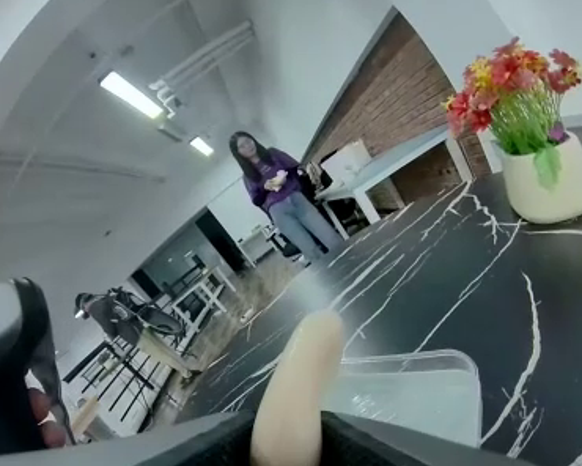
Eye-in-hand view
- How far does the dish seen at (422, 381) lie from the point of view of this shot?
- 13.4cm.
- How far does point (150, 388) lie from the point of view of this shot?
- 218.7cm.
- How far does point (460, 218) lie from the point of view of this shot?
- 32.9cm.
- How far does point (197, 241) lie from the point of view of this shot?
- 536.3cm.
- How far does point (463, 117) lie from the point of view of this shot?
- 21.4cm.
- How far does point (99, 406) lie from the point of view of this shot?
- 84.8cm.
